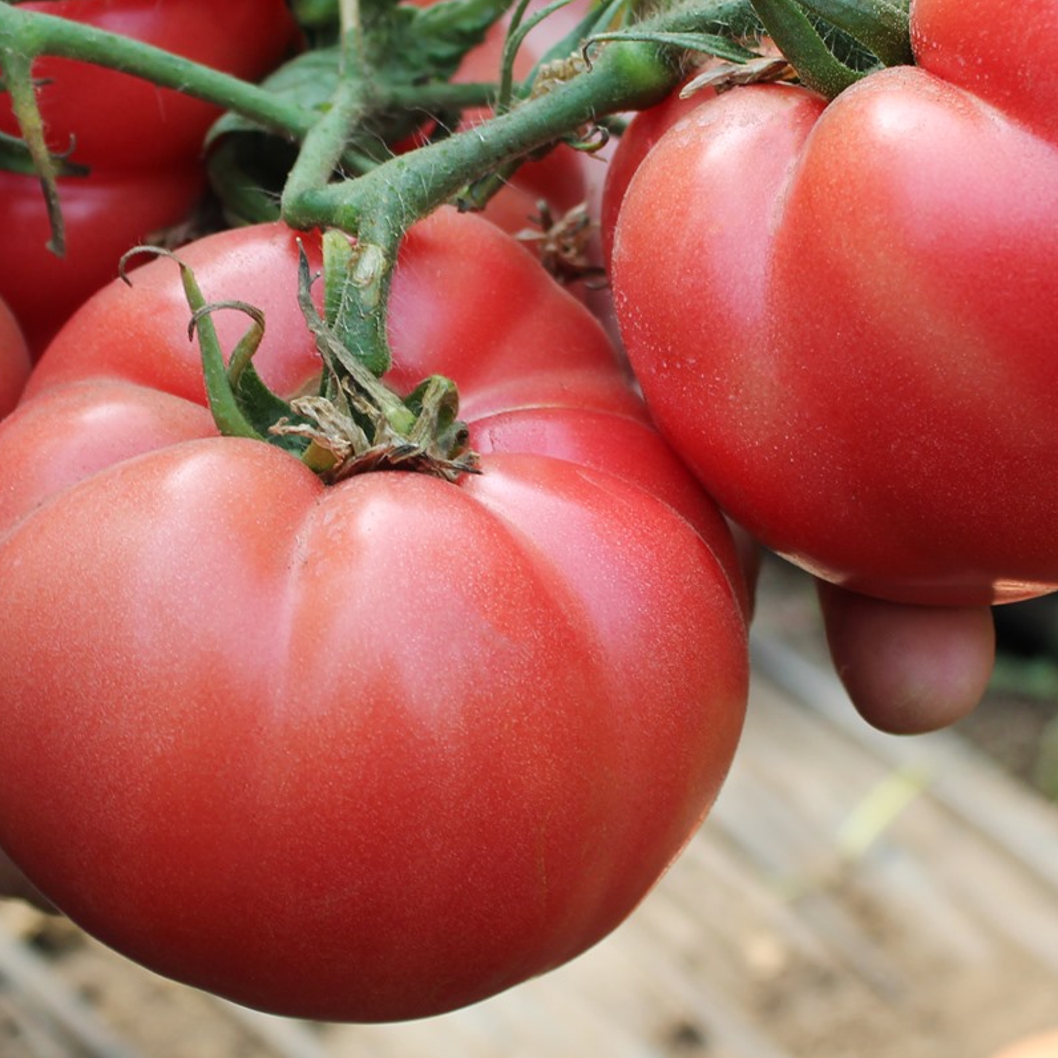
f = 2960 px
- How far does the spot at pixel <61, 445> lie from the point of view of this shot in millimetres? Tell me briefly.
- The spot at pixel <61, 445> sits about 315 millimetres away.
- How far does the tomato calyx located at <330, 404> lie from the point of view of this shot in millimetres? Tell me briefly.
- The tomato calyx located at <330, 404> sits about 311 millimetres away.
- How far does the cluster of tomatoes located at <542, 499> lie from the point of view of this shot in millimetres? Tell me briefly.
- The cluster of tomatoes located at <542, 499> sits about 305 millimetres away.
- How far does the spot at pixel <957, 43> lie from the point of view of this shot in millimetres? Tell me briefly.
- The spot at pixel <957, 43> sits about 297 millimetres away.
